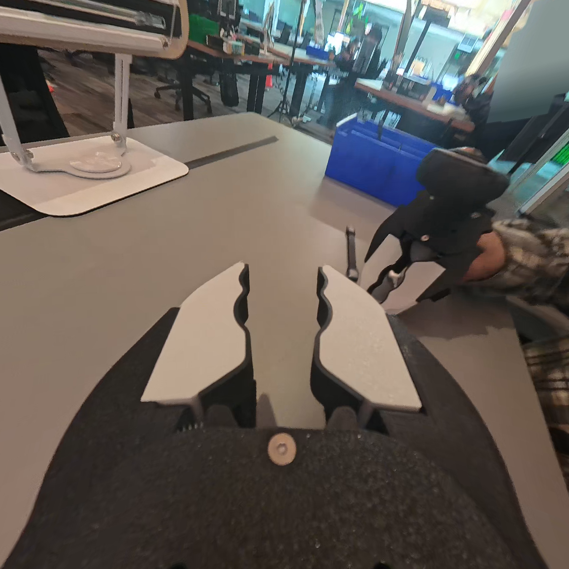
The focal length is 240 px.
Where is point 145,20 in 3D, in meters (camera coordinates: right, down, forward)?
(-0.168, -0.320, 0.289)

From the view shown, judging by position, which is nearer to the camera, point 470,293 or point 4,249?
point 4,249

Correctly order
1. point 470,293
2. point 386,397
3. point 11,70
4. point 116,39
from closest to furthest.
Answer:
point 386,397, point 116,39, point 470,293, point 11,70

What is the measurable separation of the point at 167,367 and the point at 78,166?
0.41 m

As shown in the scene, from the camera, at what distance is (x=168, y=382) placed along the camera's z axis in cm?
6.5

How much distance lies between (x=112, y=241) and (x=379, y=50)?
4.20 m

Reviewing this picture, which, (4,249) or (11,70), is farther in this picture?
(11,70)

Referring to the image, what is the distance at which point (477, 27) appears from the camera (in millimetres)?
3885

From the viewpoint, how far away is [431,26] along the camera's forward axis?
397.0cm

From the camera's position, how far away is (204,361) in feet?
0.23

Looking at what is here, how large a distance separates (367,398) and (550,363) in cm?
43.9

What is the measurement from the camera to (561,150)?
3.60 m

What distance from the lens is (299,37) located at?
4067mm

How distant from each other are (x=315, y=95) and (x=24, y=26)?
552.7 cm

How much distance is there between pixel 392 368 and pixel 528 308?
0.59 metres

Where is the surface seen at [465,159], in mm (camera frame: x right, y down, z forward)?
(118, -81, 155)

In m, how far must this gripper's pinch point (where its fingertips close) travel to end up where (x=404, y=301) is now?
0.16

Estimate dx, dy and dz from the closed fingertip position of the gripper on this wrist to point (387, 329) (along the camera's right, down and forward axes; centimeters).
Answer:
(3.7, 2.6, -5.8)

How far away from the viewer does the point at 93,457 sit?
5.1 cm

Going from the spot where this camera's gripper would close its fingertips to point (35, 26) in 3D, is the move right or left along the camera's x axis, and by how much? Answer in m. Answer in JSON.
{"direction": "left", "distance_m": 0.212}

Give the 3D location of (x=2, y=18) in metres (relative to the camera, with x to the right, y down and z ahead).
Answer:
(-0.221, -0.209, 0.188)

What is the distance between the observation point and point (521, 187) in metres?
3.96

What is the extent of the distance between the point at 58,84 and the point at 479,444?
153.84 inches

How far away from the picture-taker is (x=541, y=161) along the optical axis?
364.7cm

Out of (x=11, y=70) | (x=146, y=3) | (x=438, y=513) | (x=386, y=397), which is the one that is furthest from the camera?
(x=11, y=70)

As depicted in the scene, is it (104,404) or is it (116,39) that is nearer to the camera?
(104,404)

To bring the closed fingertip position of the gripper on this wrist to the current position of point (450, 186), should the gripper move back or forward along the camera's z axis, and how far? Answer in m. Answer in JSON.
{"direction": "forward", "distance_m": 0.019}
